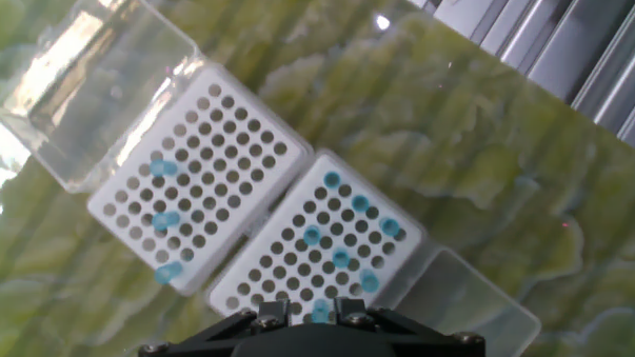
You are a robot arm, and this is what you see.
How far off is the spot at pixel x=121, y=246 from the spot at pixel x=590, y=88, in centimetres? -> 35.5 centimetres
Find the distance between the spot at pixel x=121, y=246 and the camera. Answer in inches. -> 13.5 inches
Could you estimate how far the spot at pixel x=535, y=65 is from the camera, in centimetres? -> 34.2 centimetres
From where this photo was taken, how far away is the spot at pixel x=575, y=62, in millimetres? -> 342 millimetres
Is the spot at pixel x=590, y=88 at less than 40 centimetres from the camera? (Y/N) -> Y
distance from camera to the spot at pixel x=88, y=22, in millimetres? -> 342 millimetres
